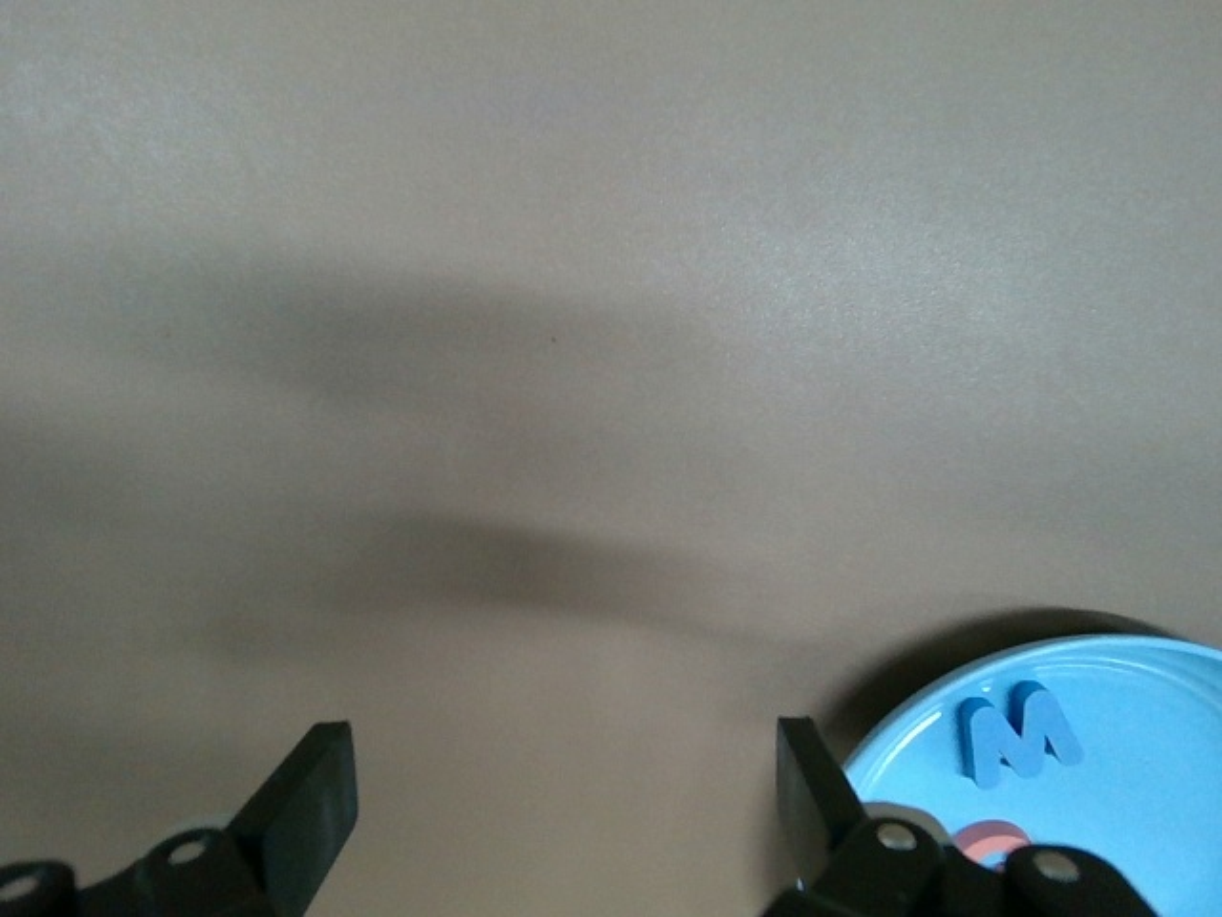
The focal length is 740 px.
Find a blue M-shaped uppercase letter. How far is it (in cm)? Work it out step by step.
Position in the image: (990, 740)
Edge pixels: (963, 749), (1063, 718)
Size in the image = √((1063 - 963)² + (749 - 718)²) = 105 px
True size ≈ 3.5 cm
Depth = focal length × true size / size in the image = 740 × 3.5 / 105 = 24.7 cm
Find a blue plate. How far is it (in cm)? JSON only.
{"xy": [1083, 740], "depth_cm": 25.9}
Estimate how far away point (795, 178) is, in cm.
22.6
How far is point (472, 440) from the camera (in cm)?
24.6
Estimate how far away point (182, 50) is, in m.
0.22
